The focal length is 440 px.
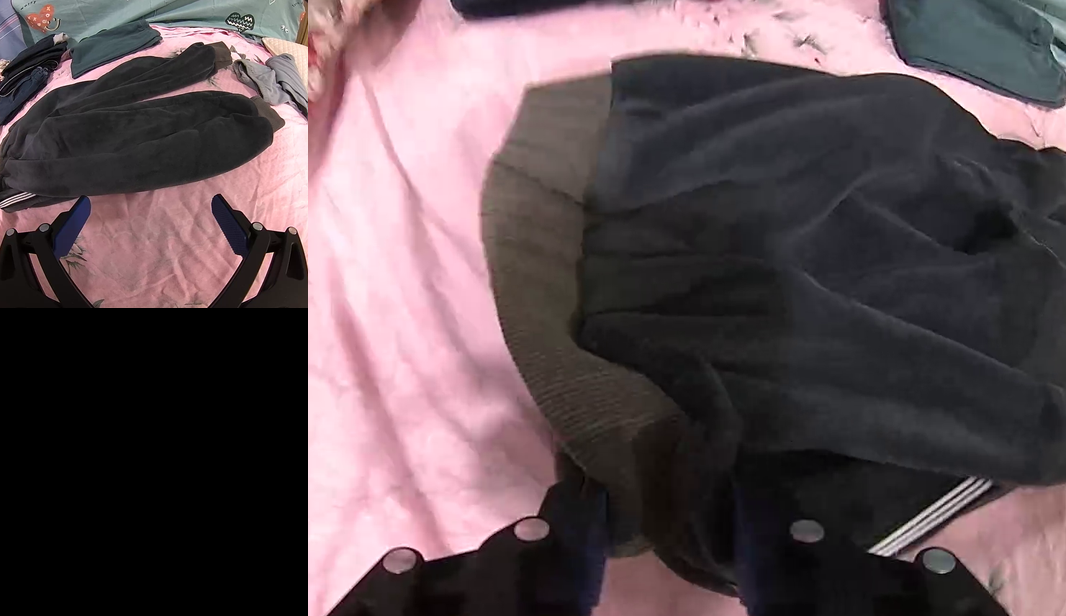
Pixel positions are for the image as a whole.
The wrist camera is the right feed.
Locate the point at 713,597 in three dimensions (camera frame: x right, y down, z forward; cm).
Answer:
(1.2, 11.2, 14.6)

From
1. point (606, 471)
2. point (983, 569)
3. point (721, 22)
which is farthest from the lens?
point (721, 22)

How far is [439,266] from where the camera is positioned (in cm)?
16.9

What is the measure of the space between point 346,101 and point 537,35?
0.123 metres

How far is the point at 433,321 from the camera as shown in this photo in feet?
0.527

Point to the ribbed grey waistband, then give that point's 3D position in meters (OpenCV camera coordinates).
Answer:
(552, 282), at (-0.046, -0.009, 0.148)

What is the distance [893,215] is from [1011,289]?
70 millimetres

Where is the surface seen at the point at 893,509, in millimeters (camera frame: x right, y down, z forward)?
(74, 70, 133)

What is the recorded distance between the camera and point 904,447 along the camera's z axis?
13.8 cm

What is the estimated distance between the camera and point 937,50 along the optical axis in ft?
0.892

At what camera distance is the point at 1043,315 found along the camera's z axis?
168 millimetres

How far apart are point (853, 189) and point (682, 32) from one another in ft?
0.494

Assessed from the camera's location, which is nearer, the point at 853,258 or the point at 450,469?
the point at 450,469

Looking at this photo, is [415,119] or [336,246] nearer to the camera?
[336,246]

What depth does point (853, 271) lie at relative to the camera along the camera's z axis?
176mm

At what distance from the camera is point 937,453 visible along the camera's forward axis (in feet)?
0.456

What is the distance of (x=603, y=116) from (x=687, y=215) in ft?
0.212

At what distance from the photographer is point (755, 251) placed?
0.162 meters
